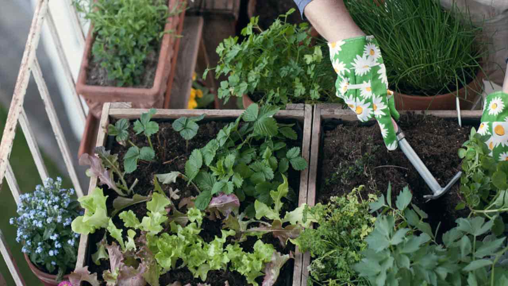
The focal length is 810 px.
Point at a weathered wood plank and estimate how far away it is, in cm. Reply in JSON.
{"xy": [194, 112], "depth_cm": 156.9}
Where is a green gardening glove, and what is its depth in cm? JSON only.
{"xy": [364, 83], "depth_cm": 142.6}
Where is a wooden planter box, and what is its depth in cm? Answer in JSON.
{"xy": [212, 114], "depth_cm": 156.9}
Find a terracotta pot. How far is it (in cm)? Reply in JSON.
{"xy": [441, 98], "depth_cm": 156.4}
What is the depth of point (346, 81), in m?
1.44
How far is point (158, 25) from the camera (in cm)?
193.7
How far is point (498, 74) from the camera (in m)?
1.66
